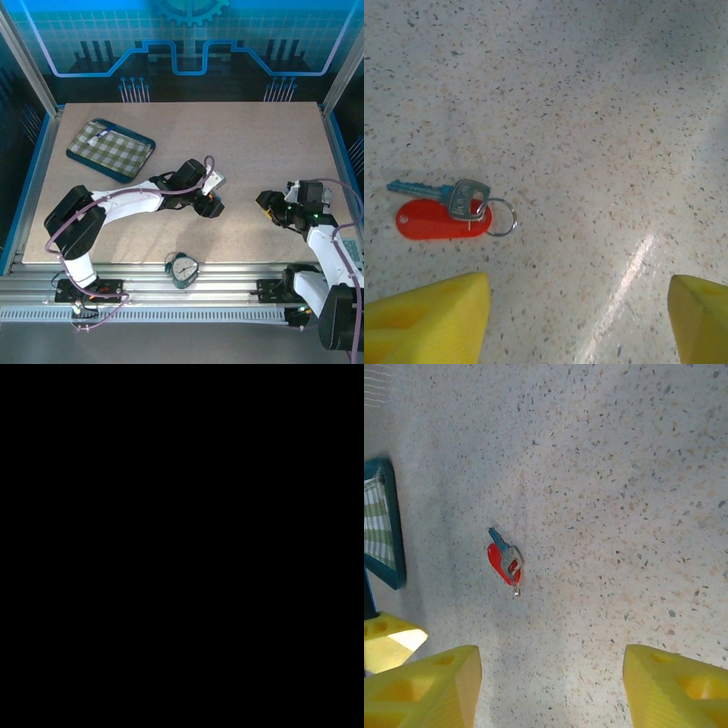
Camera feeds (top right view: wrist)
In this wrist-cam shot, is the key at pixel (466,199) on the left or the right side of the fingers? left
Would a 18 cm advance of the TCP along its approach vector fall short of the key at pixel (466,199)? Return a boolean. False
